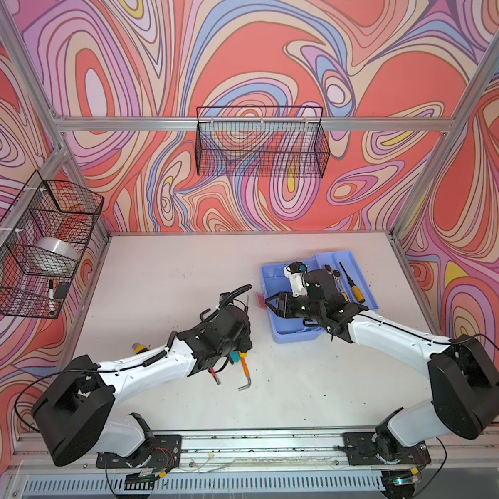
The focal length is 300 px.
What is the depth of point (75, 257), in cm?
73.8
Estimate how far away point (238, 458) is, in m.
0.74
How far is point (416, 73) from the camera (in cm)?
84.7
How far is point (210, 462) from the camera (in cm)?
74.1
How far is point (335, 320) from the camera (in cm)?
65.1
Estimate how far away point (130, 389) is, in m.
0.48
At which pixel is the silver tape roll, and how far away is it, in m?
(56, 244), 0.755 m
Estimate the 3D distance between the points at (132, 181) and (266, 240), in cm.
55.9
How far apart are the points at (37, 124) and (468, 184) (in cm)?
124.2
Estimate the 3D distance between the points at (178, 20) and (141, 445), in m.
0.99
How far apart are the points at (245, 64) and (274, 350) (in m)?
0.82
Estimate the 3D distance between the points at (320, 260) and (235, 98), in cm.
55.8
